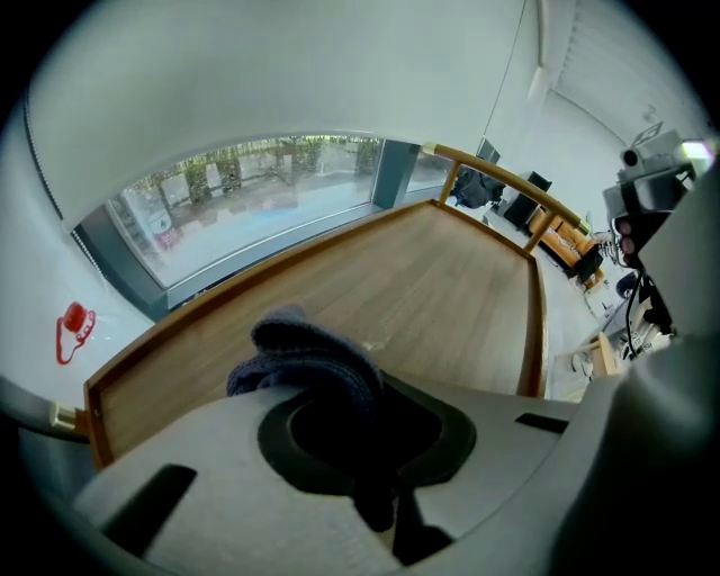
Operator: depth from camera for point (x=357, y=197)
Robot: About 28.9in.
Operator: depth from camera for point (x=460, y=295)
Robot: About 7.6in.
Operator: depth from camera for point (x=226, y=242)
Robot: About 18.1in.
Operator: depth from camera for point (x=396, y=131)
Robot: About 14.5in.
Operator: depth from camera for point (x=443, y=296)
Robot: About 7.4in.
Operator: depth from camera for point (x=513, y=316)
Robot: About 7.0in.
